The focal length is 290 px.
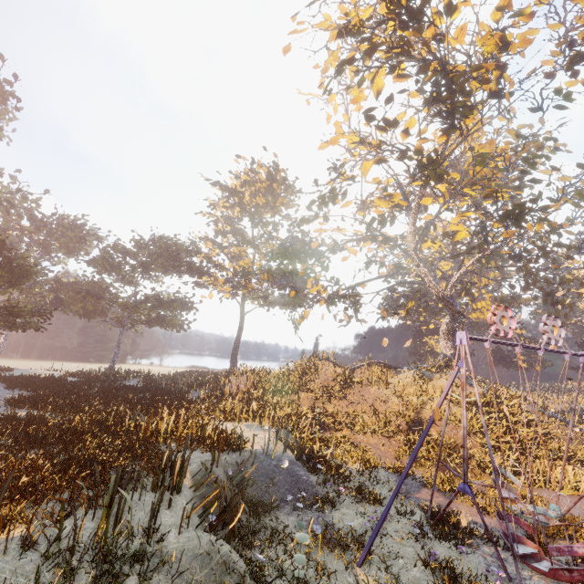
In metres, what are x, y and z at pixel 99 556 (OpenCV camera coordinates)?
(-3.46, 4.73, 5.23)

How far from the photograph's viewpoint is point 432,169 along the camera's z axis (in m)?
19.6

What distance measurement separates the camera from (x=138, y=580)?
473cm

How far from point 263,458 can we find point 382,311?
7.60 metres

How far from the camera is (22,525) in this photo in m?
5.83

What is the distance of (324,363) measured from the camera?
25.7 metres

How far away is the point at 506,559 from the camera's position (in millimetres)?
8555

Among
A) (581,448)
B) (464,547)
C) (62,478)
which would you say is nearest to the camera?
(62,478)

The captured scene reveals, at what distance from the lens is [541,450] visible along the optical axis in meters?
16.1

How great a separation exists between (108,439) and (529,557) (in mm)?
13739

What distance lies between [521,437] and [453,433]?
15.4 feet

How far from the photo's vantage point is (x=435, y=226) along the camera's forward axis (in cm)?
2600

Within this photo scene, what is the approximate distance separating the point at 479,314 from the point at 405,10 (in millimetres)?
42418

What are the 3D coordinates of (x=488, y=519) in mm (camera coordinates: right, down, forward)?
(7260, 8406, 10781)

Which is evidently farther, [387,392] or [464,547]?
[387,392]

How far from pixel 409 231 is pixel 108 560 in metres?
25.3

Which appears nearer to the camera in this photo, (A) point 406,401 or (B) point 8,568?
(B) point 8,568

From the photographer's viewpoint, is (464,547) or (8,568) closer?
(8,568)

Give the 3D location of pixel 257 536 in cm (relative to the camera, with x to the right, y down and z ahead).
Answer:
(-94, 671, 802)

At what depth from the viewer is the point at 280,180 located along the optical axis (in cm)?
4206

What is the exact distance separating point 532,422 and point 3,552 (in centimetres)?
2398

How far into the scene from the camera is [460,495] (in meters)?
11.9

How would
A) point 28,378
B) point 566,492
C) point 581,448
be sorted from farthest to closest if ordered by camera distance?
point 28,378 > point 581,448 > point 566,492
